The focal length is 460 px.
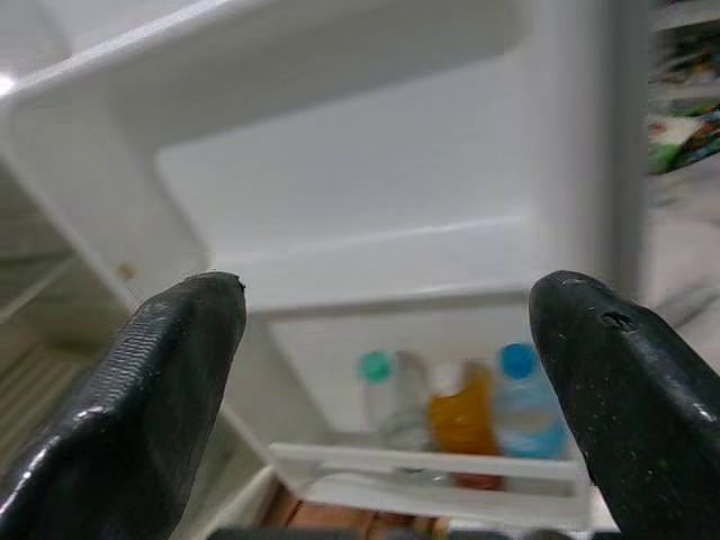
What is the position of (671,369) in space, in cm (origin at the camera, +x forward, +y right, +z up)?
(6.4, 4.3, -1.4)

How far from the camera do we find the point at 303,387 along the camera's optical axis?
21.18 inches

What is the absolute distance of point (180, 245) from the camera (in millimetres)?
416

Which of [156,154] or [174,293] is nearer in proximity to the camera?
[174,293]

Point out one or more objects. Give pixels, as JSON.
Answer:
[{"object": "green cap", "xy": [375, 365]}, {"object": "blue cap", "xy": [518, 360]}]

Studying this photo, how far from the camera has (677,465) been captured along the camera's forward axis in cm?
6.1

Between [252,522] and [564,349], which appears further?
[252,522]

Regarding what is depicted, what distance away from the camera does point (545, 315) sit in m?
0.098

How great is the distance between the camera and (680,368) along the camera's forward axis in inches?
2.51

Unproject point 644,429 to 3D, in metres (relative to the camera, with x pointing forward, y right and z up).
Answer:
(0.067, 0.041, -0.023)

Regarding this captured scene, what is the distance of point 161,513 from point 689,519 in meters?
0.074

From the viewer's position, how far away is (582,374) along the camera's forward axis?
0.083 meters

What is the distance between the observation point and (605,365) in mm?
76

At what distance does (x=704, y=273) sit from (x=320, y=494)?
0.856m

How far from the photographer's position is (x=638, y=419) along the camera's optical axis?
68 mm

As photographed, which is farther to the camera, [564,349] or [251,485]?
[251,485]

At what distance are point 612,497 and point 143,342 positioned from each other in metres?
0.078

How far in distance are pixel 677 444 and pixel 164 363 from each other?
7.1 centimetres
